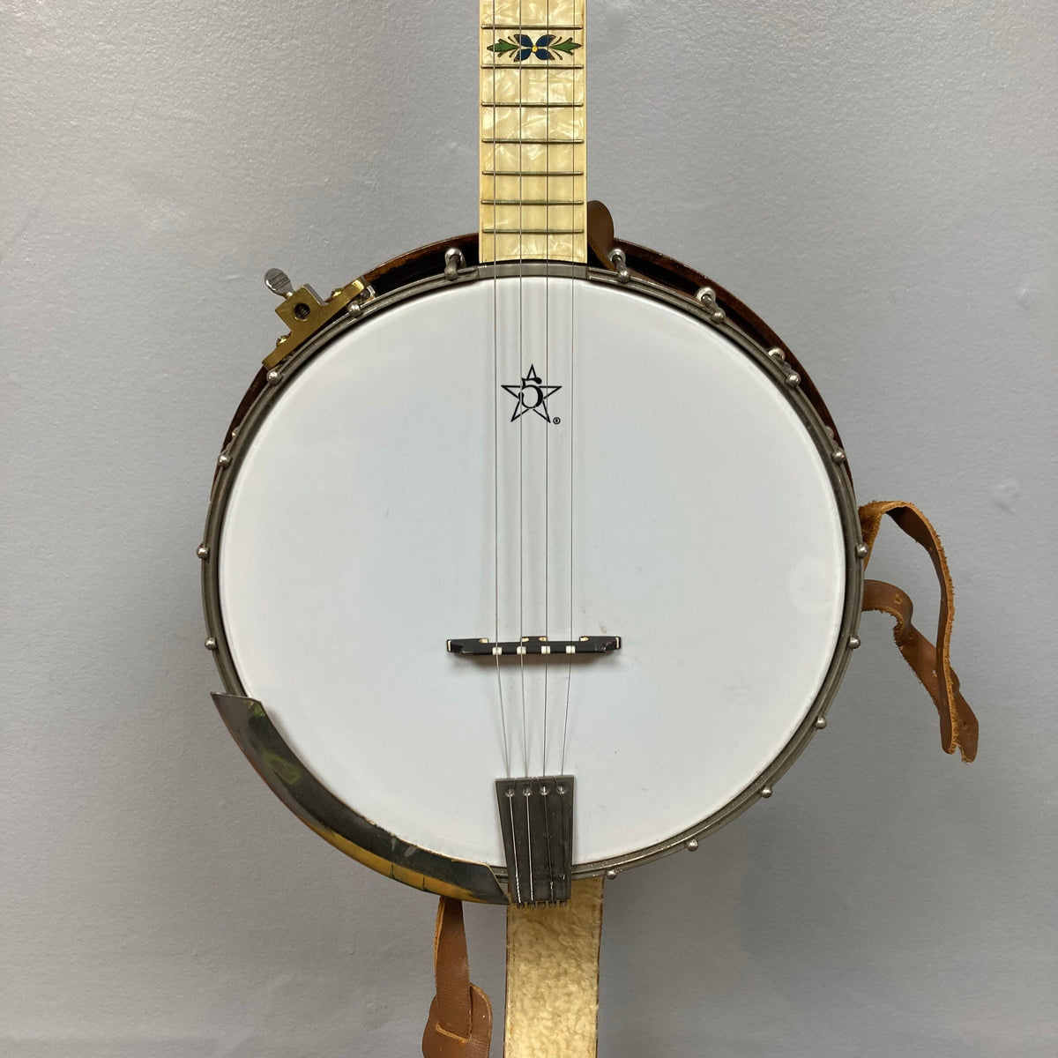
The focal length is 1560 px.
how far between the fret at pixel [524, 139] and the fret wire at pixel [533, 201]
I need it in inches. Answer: 1.1
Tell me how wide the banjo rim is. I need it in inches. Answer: 11.4
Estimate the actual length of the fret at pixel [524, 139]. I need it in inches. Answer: 1.8
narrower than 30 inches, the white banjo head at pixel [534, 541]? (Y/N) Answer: Y
